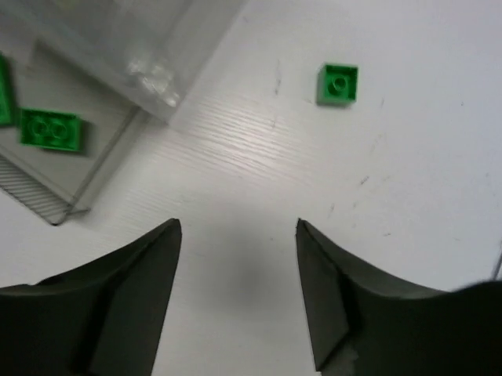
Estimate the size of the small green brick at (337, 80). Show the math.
Physical size: about 3.5 cm
Endpoints: (336, 104), (338, 65)
Size in the image = sqrt((338 - 336)^2 + (104 - 65)^2) = 39 px
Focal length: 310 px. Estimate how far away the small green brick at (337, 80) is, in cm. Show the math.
Distance = focal length * physical size / size in the image = 310 * 3.5 / 39 = 27.8 cm
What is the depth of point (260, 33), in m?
0.29
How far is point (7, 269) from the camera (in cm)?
29.0
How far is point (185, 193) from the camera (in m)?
0.30
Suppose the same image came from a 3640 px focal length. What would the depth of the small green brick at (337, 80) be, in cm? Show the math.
Distance = focal length * physical size / size in the image = 3640 * 3.5 / 39 = 326.7 cm
